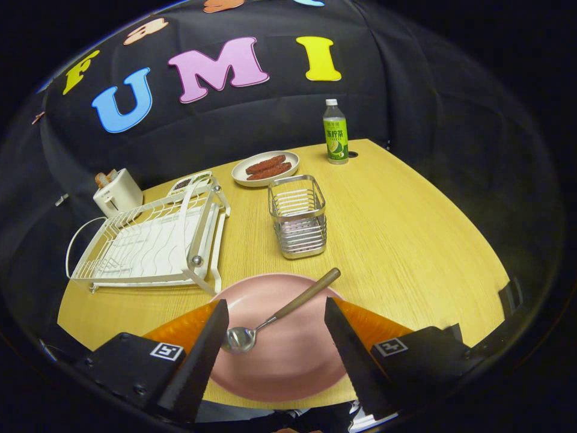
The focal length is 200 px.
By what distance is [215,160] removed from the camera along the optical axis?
732 mm

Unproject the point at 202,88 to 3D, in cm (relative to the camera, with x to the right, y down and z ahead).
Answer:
(-30.5, -55.2, 52.1)

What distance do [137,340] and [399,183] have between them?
1.693 ft

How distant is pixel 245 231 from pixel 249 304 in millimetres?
173

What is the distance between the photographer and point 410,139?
717 millimetres

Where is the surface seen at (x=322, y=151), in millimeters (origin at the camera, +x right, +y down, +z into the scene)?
(117, -252, 629)

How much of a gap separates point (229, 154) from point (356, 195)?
552 millimetres

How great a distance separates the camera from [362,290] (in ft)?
0.760

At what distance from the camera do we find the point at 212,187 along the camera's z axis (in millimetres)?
380

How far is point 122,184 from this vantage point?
1.478 ft

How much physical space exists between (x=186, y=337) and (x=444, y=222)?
0.414 meters

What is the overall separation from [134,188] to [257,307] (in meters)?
0.655

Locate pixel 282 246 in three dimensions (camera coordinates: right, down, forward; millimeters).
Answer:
(-8, 49, 282)

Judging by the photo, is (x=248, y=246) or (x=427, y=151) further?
(x=427, y=151)

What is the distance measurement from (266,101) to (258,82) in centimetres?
10.4

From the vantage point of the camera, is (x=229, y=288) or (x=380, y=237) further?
(x=380, y=237)

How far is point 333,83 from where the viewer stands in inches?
23.93

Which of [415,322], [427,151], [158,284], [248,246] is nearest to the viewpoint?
[415,322]

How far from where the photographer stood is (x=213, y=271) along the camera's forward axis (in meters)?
0.276

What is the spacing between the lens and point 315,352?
0.170m

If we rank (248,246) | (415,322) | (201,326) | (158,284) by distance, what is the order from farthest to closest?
(248,246)
(158,284)
(415,322)
(201,326)

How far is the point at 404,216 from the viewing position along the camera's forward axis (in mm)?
323

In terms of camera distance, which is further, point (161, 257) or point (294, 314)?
point (161, 257)
